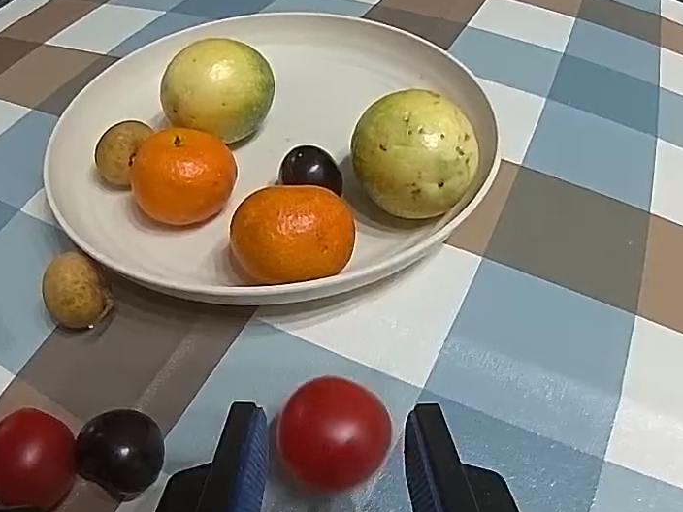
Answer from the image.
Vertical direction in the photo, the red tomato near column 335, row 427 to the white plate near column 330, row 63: up.
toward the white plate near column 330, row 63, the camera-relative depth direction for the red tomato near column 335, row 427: farther
